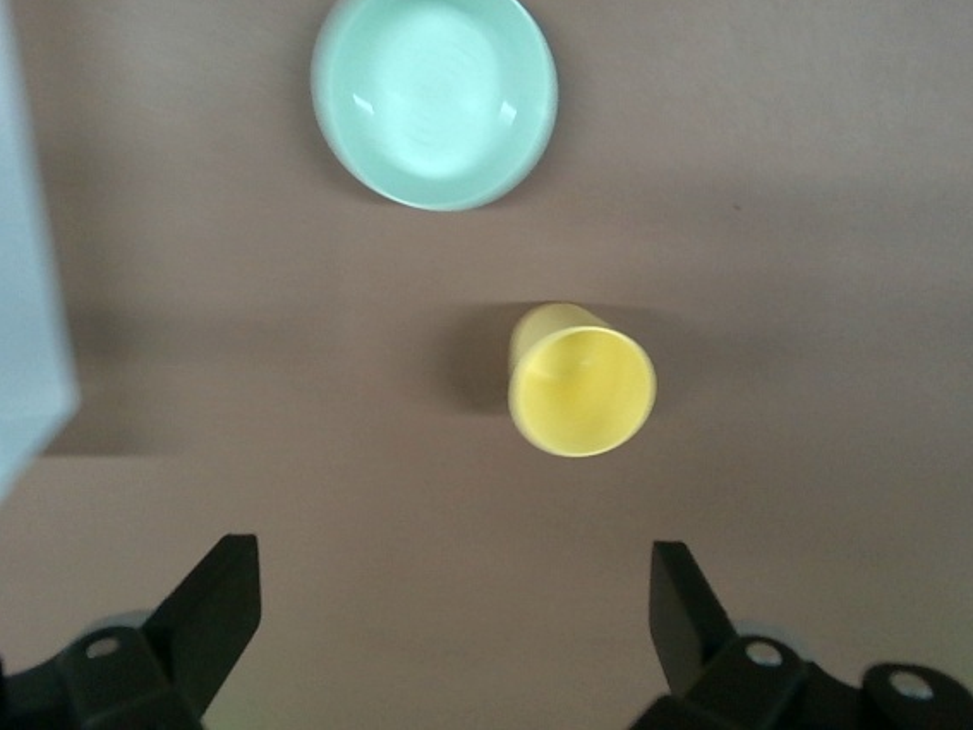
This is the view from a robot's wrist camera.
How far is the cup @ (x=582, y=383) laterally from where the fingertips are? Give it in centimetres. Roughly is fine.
6 centimetres right
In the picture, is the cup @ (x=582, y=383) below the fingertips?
no
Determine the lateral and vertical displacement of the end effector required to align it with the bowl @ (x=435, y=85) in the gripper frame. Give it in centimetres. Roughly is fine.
3 centimetres left and 18 centimetres up
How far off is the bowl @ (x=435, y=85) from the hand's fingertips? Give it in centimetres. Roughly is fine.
30 centimetres
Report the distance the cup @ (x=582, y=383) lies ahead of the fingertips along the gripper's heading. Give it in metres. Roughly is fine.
0.25 metres
